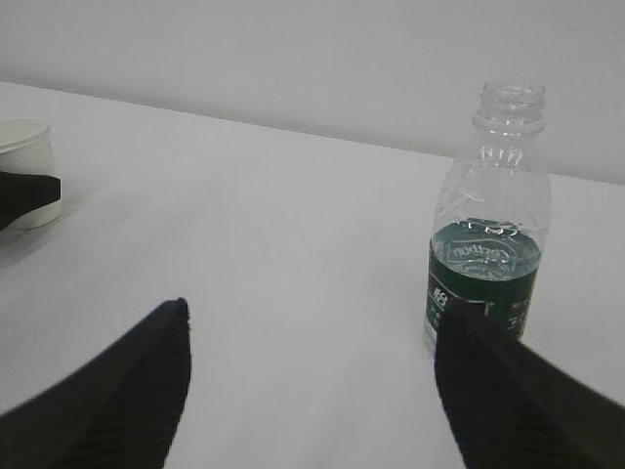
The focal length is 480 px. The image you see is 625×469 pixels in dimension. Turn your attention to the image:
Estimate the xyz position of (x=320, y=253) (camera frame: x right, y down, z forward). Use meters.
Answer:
(0.005, 0.030, 0.391)

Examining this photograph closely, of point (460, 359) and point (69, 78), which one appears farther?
point (69, 78)

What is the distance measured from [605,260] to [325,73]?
34.3cm

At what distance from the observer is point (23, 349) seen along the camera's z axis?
314 mm

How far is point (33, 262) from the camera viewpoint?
393 mm

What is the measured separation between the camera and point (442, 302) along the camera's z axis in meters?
0.270

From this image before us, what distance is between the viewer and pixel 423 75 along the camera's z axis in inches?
20.01

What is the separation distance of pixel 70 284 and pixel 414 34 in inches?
15.39

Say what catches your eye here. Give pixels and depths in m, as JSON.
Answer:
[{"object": "cup", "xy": [24, 171], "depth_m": 0.408}, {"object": "bottle", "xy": [487, 253], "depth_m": 0.244}]

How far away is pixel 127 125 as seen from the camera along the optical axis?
2.081 feet

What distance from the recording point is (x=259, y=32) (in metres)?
0.565

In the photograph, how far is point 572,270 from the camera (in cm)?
36.6

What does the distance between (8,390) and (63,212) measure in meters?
0.207

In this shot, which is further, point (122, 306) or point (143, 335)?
point (122, 306)

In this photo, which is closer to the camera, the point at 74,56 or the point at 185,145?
the point at 185,145

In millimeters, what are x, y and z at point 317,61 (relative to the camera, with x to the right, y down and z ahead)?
(4, -178, 552)

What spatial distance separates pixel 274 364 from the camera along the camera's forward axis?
298mm

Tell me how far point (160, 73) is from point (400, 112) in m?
0.344
